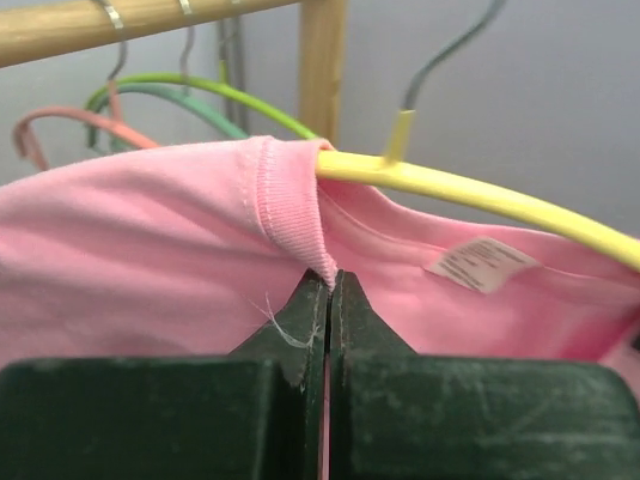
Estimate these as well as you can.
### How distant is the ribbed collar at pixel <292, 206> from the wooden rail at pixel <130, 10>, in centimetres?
I get 23.9 centimetres.

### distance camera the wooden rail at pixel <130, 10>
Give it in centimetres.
The wooden rail at pixel <130, 10> sits about 29.3 centimetres away.

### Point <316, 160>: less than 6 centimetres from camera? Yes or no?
no

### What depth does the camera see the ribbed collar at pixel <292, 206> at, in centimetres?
I'd estimate 13.1 centimetres.

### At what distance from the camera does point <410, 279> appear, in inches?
That's 6.9 inches.

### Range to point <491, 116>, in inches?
Maybe 23.5 inches.

